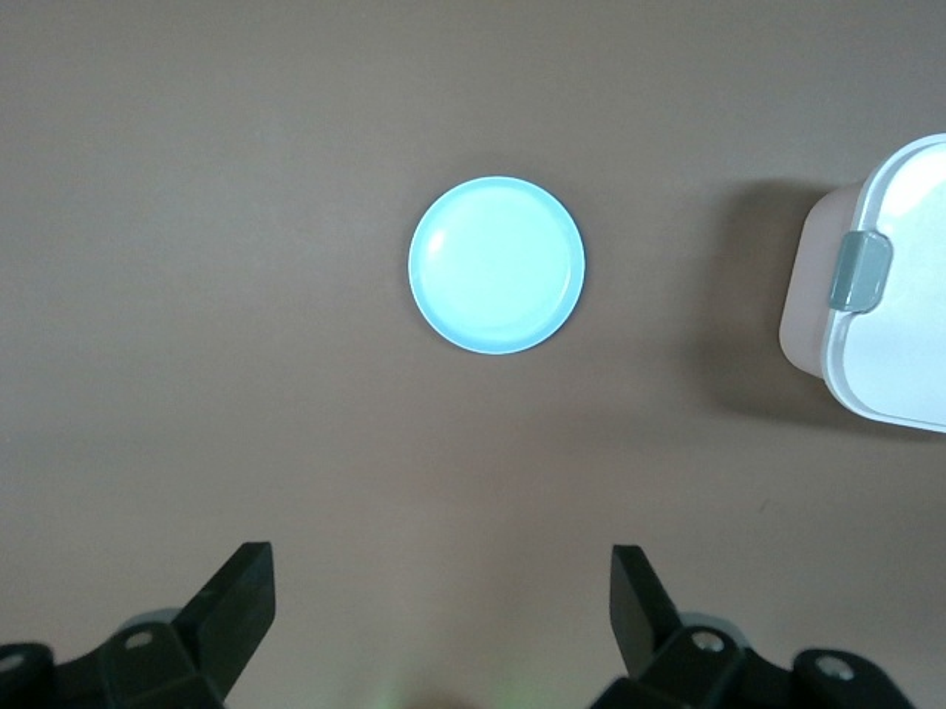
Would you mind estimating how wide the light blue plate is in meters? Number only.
0.186

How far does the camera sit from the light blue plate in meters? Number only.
0.611

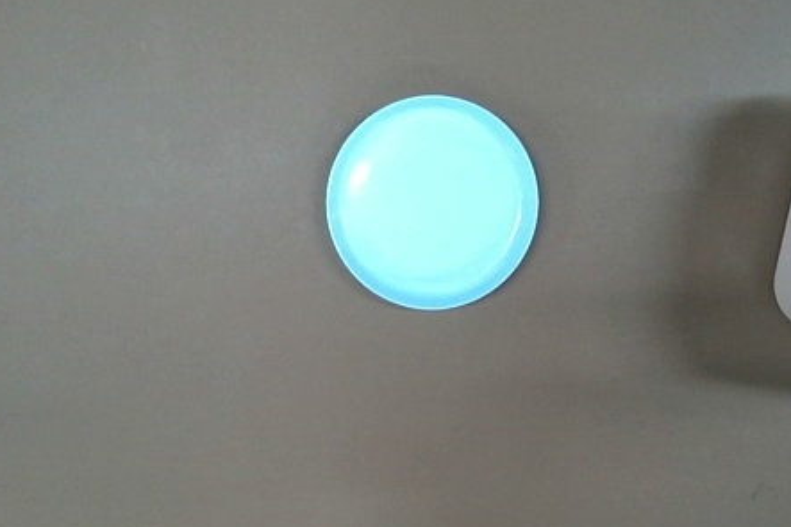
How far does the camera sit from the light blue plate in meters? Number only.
0.612

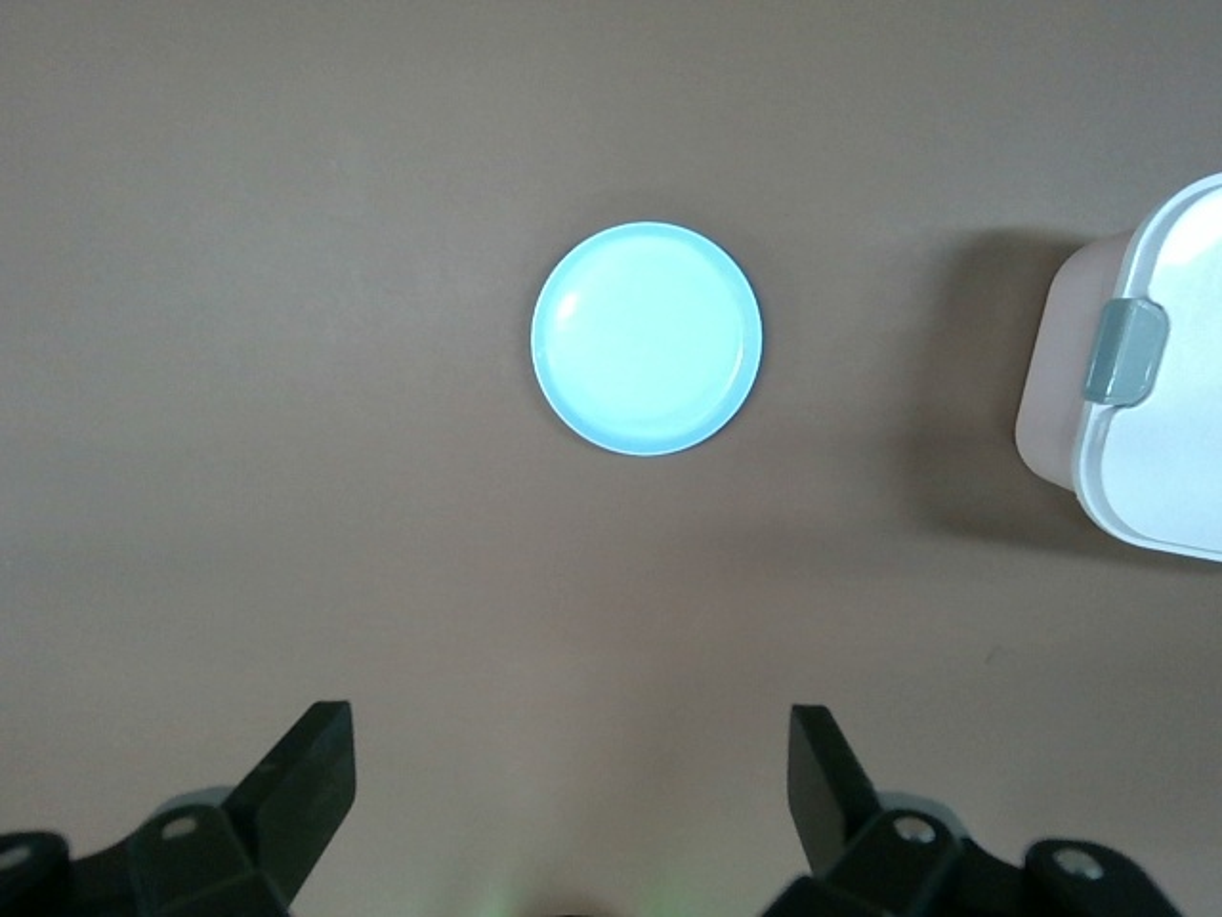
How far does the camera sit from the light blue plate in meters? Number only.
0.604

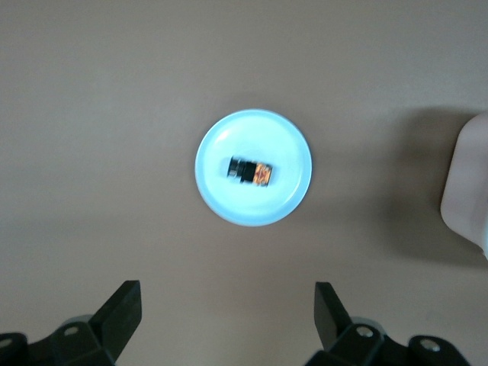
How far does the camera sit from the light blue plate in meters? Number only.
0.471

